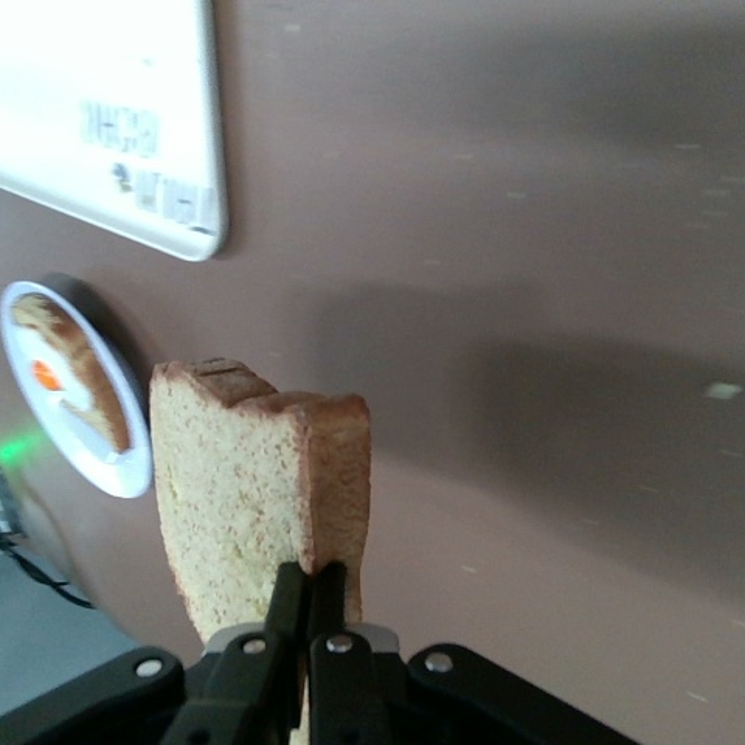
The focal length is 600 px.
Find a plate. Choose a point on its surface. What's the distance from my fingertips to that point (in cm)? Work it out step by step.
Where the fingertips would meet: pixel (312, 593), depth: about 16.4 cm
Plate: pixel (123, 474), depth: about 56.1 cm
Ahead = object depth - fingertip depth = 56.1 - 16.4 = 39.7 cm
Right of the fingertips: about -20.4 cm
Down from the fingertips: about 3.3 cm
Total distance = sqrt(ahead^2 + right^2 + down^2) = sqrt(39.7^2 + (-20.4)^2 + 3.3^2) = 44.8 cm
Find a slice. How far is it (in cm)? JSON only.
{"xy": [261, 466], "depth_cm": 15.9}
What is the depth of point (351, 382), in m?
0.361
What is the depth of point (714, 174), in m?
0.205
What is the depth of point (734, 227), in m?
0.207
